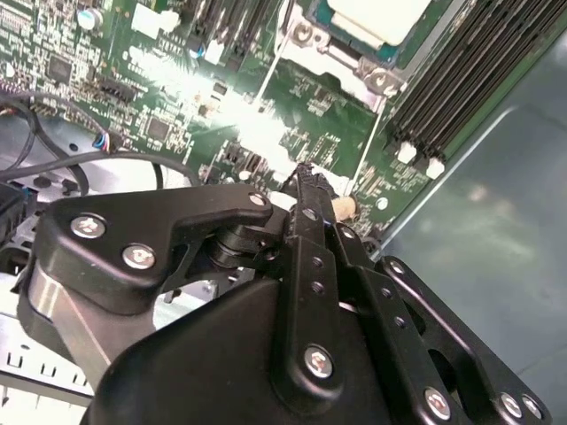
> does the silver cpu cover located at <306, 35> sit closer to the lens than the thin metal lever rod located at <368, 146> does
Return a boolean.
true
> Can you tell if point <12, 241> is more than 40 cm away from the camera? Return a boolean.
false
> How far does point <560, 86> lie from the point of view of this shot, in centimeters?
16.4 cm
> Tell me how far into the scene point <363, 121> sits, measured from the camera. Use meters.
0.202 m
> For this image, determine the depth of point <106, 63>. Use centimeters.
18.7 cm
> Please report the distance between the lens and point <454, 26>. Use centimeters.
17.2 cm
